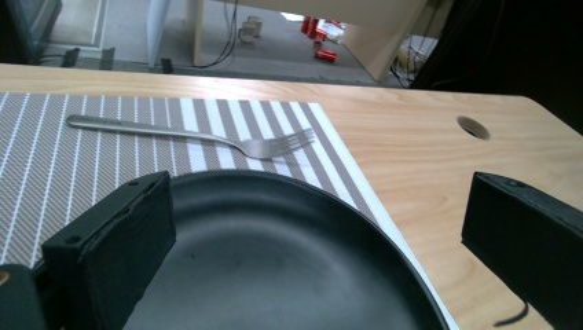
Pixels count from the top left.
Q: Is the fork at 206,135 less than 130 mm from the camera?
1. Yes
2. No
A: 2
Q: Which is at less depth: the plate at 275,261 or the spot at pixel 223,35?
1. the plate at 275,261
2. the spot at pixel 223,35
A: 1
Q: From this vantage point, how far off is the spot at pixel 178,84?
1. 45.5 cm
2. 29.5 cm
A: 2
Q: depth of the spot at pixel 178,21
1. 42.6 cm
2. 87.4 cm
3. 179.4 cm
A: 3
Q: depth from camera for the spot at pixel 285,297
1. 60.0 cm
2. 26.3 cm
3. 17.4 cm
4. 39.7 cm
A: 3
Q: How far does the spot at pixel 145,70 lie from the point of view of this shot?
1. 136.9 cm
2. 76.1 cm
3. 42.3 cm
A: 1
